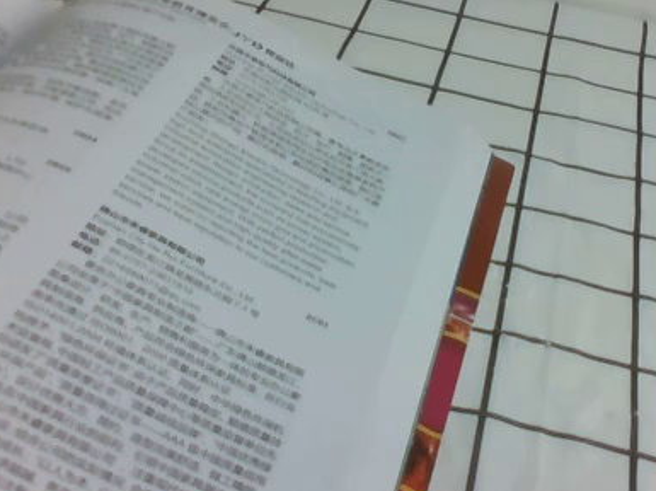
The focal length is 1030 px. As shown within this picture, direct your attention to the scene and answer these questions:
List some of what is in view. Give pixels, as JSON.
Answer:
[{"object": "book", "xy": [130, 292]}]

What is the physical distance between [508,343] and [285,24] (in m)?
0.24

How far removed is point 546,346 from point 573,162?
12.5cm

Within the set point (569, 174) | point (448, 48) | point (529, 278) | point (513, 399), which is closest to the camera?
point (513, 399)

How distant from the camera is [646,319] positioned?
36.9 cm

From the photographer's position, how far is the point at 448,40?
52.8 cm

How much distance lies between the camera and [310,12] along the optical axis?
1.749ft

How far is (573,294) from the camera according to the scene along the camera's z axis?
37.5 centimetres

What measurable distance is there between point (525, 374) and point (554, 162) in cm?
13.6

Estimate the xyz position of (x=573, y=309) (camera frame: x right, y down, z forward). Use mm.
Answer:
(88, 23, 368)

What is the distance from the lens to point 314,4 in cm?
54.2

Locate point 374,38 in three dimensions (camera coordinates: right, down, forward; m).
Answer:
(0.023, -0.104, 0.520)

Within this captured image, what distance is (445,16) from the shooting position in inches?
21.57

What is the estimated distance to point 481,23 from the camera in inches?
21.54

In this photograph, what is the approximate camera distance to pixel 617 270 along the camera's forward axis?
1.281ft

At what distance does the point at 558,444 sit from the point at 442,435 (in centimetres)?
3.8

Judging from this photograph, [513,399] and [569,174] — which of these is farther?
[569,174]

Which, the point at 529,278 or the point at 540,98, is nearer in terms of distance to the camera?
the point at 529,278
